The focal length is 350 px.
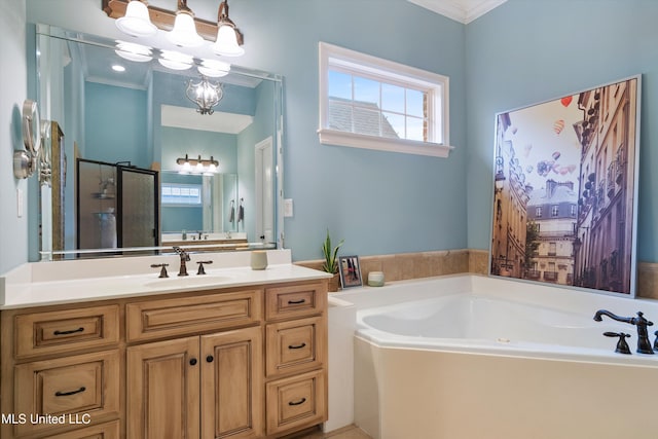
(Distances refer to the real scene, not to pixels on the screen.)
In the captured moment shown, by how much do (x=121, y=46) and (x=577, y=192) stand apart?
2.91 metres

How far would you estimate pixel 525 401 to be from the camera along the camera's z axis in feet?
4.93

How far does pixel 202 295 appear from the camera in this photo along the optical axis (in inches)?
60.5

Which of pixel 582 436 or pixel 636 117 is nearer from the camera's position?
pixel 582 436

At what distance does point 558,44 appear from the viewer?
2.54 meters

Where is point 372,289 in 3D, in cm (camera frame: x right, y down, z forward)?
(32, 50, 253)

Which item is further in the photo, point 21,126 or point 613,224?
point 613,224

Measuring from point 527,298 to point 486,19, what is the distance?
7.79 ft

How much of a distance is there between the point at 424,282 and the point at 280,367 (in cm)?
147

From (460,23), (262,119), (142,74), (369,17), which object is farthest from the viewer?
(460,23)

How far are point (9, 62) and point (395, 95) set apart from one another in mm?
2434

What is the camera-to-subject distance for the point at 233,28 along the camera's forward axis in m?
2.05

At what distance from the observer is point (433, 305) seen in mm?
2619

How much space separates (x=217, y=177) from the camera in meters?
2.12

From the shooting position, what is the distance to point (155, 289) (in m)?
1.45

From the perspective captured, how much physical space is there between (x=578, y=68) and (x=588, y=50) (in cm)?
11

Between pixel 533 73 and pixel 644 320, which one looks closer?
pixel 644 320

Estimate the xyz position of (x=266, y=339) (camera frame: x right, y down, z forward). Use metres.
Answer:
(-0.30, 0.58, 1.69)

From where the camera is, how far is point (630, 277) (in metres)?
2.10

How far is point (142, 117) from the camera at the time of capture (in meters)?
1.92

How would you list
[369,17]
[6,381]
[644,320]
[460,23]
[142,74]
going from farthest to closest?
[460,23] → [369,17] → [142,74] → [644,320] → [6,381]

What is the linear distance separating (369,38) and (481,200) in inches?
65.4

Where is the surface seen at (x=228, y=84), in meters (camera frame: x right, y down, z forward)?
(-0.62, -0.83, 2.17)
